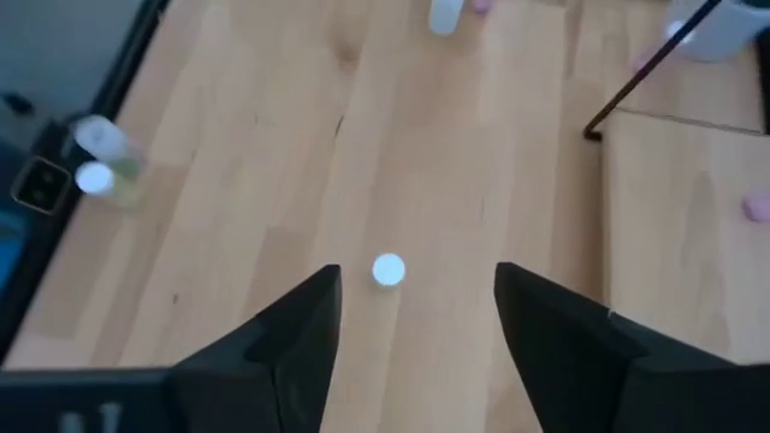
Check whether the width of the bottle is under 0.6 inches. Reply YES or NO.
NO
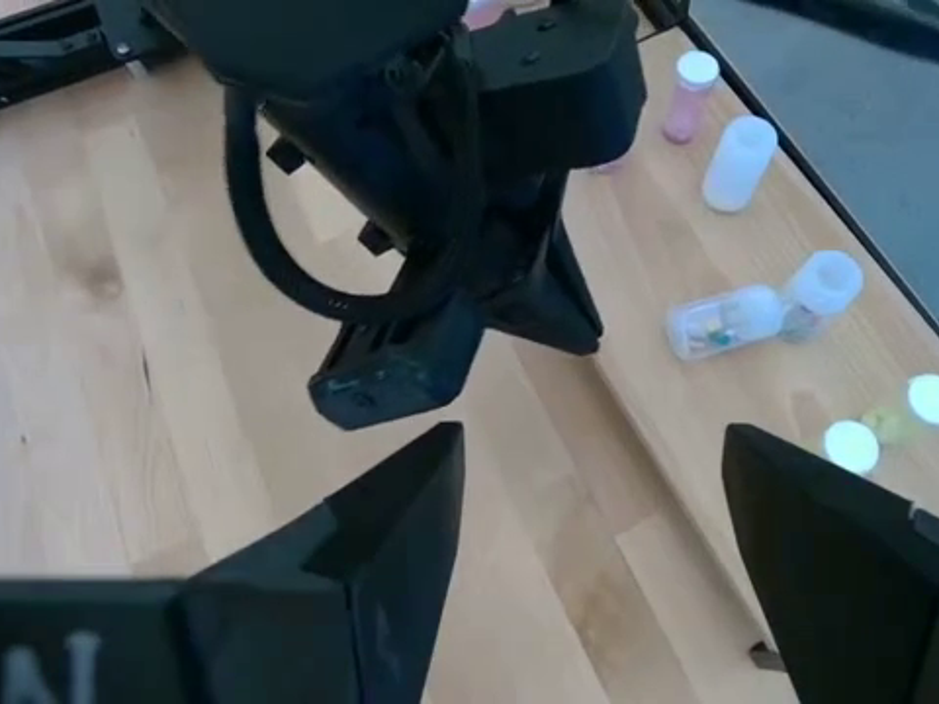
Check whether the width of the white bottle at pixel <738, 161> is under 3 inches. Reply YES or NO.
YES
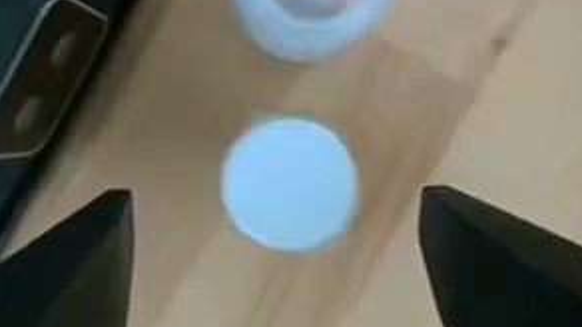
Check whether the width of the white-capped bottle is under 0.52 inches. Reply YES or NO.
NO
